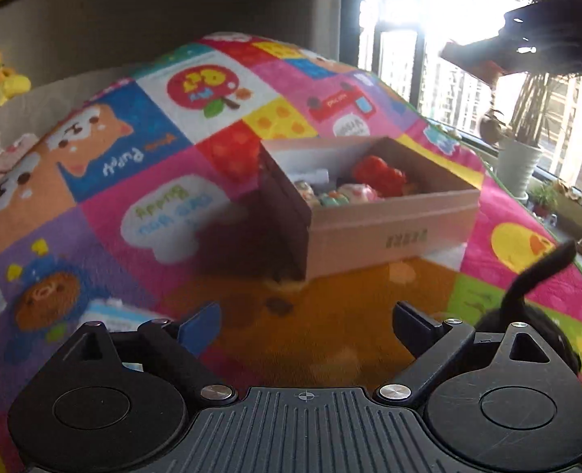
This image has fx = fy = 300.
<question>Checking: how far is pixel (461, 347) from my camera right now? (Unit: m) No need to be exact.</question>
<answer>0.07 meters</answer>
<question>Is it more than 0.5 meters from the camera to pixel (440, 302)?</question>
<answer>Nope</answer>
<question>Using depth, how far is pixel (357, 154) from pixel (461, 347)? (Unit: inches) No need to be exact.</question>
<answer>15 inches</answer>
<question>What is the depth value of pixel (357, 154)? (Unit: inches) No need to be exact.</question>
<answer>16 inches</answer>
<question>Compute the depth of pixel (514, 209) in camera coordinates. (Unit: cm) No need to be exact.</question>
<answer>39 centimeters</answer>
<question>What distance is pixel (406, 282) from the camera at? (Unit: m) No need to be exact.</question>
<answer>0.26 meters</answer>
